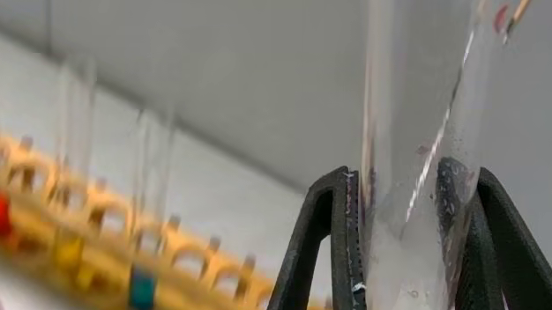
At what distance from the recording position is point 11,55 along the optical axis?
2.055 ft

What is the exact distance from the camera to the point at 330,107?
510mm

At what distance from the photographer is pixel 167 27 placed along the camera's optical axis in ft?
1.806

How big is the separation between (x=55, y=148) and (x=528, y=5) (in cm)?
40.8

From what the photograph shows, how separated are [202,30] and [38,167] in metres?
0.203

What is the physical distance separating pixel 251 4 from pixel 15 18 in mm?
278

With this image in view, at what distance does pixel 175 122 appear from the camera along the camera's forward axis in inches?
23.80

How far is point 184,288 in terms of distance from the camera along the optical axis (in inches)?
13.90

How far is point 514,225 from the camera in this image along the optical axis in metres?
0.149

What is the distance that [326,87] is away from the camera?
1.645ft

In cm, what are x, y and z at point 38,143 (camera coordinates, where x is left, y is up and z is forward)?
(20.5, 0.9, 53.9)

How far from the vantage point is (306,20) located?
0.480 meters

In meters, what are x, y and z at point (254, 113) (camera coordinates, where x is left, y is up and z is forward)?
(0.018, 0.038, 0.553)

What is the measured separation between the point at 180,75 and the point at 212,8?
0.083m

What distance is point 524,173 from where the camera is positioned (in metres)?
0.451

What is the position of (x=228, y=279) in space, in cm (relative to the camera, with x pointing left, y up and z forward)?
(3.1, -8.5, 39.2)

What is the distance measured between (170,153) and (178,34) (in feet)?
0.360
